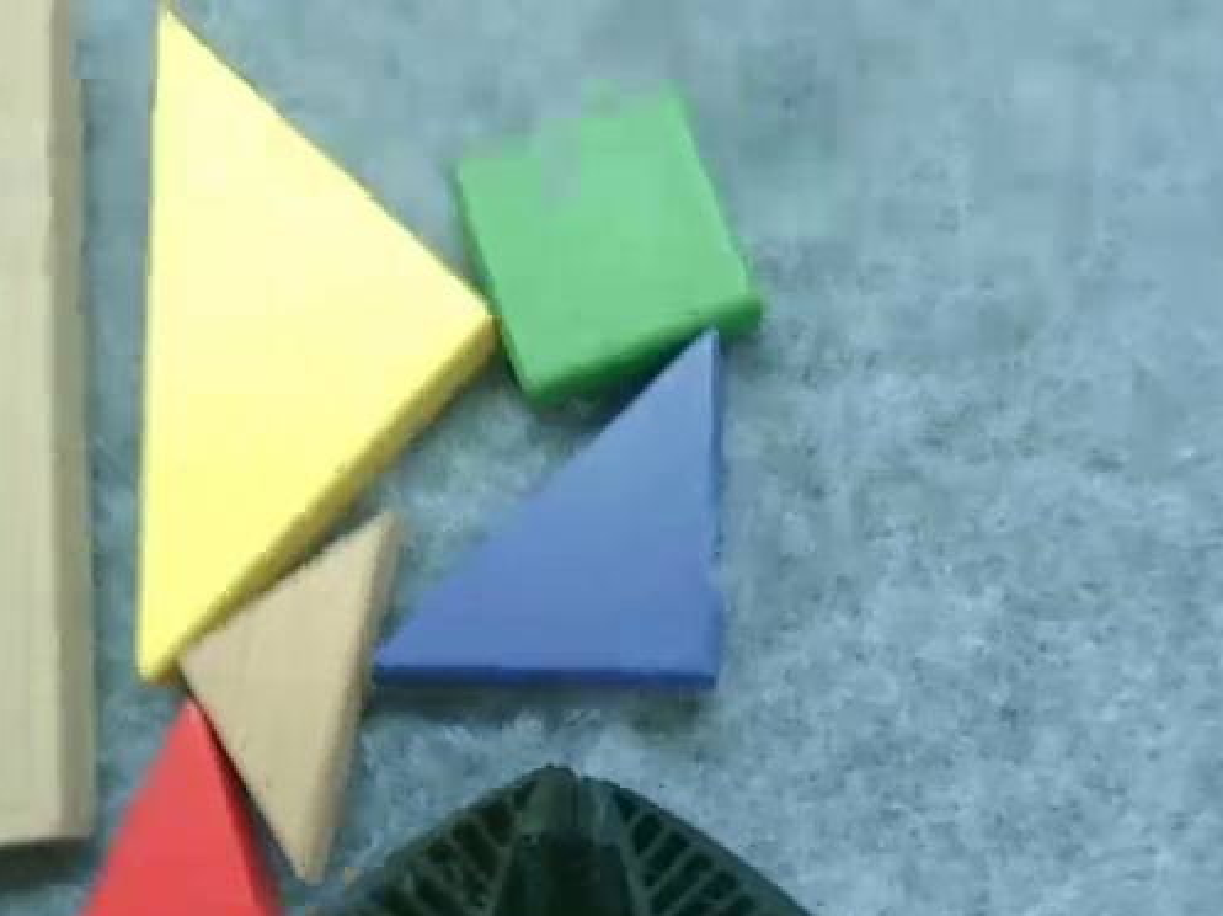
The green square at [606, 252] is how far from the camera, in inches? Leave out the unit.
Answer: 6.0
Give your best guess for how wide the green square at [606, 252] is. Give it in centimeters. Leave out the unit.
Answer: 3.4
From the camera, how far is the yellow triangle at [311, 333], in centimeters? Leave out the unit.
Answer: 15.3
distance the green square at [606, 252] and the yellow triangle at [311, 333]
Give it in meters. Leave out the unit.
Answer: 0.042
